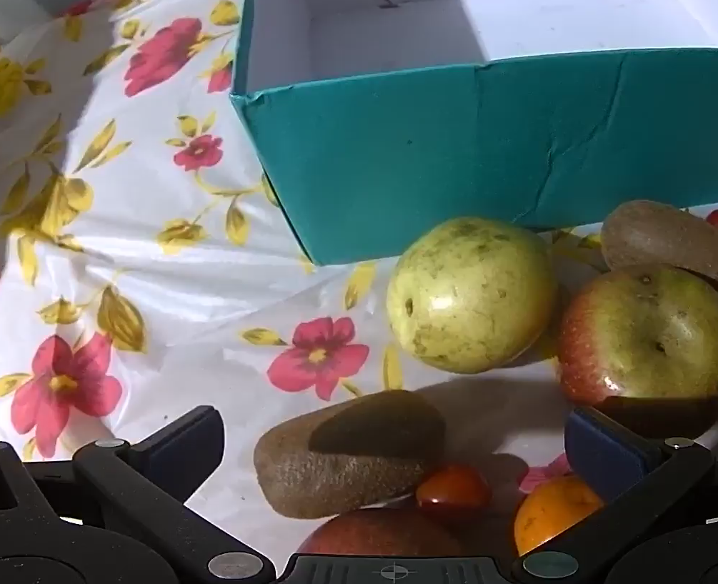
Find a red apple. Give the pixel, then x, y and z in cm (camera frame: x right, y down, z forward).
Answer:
(384, 535), at (0.7, 7.7, 15.6)

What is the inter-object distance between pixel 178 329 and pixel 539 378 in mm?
170

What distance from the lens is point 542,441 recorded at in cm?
20.1

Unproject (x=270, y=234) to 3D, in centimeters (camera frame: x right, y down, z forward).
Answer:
(-4.5, -2.9, 26.9)

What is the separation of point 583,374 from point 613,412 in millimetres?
17

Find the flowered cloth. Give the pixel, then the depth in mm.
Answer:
(70, 253), 284 mm

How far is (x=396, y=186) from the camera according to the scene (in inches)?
7.92

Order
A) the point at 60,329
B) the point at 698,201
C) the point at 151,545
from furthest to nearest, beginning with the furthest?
the point at 60,329 → the point at 698,201 → the point at 151,545

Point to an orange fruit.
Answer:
(552,514)

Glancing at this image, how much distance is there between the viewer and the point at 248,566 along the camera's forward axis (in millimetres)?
64

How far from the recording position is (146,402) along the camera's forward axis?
239 mm

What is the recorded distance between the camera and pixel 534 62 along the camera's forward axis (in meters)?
0.15

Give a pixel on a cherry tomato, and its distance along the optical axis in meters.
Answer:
(452, 489), 0.180 meters

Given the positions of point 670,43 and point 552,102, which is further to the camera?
point 670,43

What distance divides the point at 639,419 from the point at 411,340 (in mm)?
85

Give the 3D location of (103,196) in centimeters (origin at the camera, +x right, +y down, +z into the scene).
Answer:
(-16.2, -5.9, 30.7)

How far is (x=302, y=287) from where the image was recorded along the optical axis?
0.25 m

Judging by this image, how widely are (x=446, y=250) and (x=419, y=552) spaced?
0.10 meters

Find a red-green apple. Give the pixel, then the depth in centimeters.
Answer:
(649, 342), 15.8 centimeters

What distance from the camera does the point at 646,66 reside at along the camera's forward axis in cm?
14.5

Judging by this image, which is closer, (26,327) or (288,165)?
(288,165)

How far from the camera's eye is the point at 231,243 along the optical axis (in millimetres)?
271

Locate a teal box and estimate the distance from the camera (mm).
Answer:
(463,146), 182 mm
